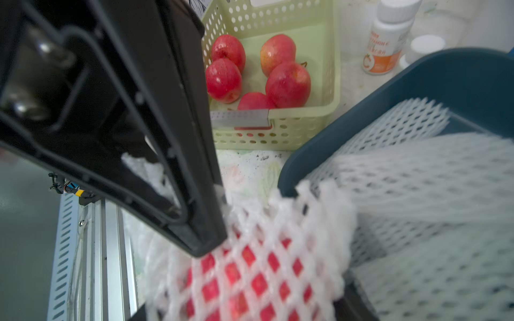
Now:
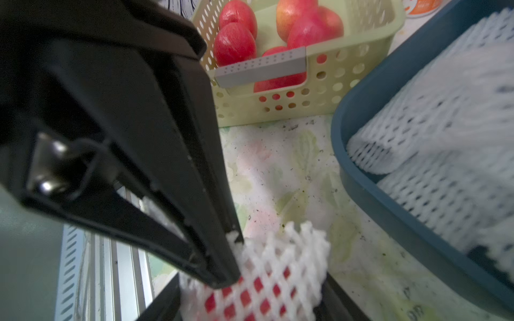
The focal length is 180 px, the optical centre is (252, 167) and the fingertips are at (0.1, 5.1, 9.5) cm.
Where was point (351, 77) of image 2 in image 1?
[307, 131]
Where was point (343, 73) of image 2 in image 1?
[300, 128]
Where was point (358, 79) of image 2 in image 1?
[311, 134]
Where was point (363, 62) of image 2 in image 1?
[314, 124]
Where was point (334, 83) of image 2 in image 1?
[294, 132]
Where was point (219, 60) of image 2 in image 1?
[209, 89]
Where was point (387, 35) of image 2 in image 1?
[325, 114]
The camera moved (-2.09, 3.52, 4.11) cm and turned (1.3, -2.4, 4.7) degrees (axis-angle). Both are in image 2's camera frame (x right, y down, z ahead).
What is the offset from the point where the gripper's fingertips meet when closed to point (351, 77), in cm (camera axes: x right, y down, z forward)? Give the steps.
Match in image 1: (307, 131)
Lens distortion: small
Corrected for the turn = (307, 131) rotated by (-1.3, 2.4, -4.7) degrees = (312, 130)
Shift in y = 130 - 77 = 53 px
Pixels from centre = 130 - 167 = -37 px
Depth = (focal length * move down - pixels from centre * move ahead) / shift = (180 * 3.52 - (-37) * 4.11) / 53 = (633.6 - (-152.07)) / 53 = 785.67 / 53 = 14.8 cm
Right of the camera ~ 8.2 cm
Down from the camera ~ -6.9 cm
Offset = (right, down, depth) - fingertips = (8.2, -6.9, 14.8) - (0.1, 5.1, 9.5) = (8.1, -12.0, 5.3) cm
Between the fingers? no
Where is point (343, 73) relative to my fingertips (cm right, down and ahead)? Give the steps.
Match in image 1: (300, 128)
Lens distortion: small
Corrected for the turn = (300, 128) rotated by (-1.3, 2.4, -4.7) degrees = (305, 128)
Shift in y = 128 - 73 = 55 px
Pixels from centre = 128 - 167 = -39 px
Depth = (focal length * move down - pixels from centre * move ahead) / shift = (180 * 3.52 - (-39) * 4.11) / 55 = (633.6 - (-160.29)) / 55 = 793.89 / 55 = 14.4 cm
Right of the camera ~ 7.3 cm
Down from the camera ~ -7.0 cm
Offset = (right, down, depth) - fingertips = (7.3, -7.0, 14.4) - (0.1, 5.1, 9.5) = (7.2, -12.1, 4.9) cm
Between the fingers? no
